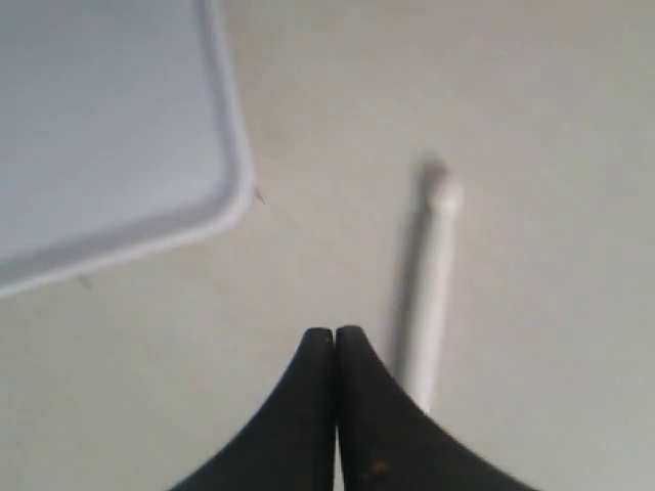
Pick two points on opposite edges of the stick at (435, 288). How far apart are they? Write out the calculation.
Physical size ~ 1.5 cm
Edge pixels: (415, 286), (448, 290)
Apparent size = sqrt((448 - 415)**2 + (290 - 286)**2) = 33 px
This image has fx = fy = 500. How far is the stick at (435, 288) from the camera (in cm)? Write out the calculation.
Depth = focal length * physical size / apparent size = 500 * 1.5 / 33 = 22.7 cm
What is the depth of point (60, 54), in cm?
28.0
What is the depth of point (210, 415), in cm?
25.0
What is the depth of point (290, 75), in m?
0.25
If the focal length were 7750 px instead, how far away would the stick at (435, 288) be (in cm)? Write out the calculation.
Depth = focal length * physical size / apparent size = 7750 * 1.5 / 33 = 352.3 cm
